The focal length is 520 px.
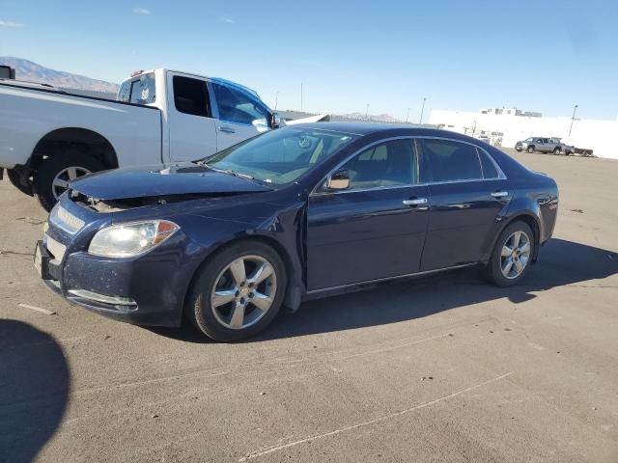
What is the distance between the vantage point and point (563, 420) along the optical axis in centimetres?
314

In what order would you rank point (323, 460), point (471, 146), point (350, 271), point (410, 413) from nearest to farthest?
1. point (323, 460)
2. point (410, 413)
3. point (350, 271)
4. point (471, 146)

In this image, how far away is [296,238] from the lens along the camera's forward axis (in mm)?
3893

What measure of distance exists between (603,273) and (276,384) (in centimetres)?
521

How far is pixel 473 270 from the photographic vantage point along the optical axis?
6.04 m

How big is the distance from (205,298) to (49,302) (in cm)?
149

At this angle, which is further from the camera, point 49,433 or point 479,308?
point 479,308

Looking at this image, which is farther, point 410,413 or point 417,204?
point 417,204

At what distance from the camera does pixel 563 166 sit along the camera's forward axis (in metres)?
31.8

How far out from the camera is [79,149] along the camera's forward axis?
261 inches

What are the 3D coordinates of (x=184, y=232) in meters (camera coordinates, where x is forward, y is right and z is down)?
(3.39, -0.81, 0.01)

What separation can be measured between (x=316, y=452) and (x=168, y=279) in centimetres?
145

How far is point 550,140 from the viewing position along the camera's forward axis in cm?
5312

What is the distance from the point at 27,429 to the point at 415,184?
3429 mm

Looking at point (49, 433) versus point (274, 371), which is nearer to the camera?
point (49, 433)

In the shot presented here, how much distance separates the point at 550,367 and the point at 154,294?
2881mm

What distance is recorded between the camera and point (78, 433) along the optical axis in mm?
2604

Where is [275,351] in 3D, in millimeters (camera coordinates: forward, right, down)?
(3688, -236, 850)

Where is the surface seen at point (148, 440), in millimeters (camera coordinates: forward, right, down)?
(2605, -803, 1044)

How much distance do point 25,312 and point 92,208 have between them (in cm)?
102

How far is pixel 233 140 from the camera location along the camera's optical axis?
7883 mm

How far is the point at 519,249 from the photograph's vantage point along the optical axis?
5.68m

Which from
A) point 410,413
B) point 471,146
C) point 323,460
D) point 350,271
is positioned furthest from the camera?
point 471,146
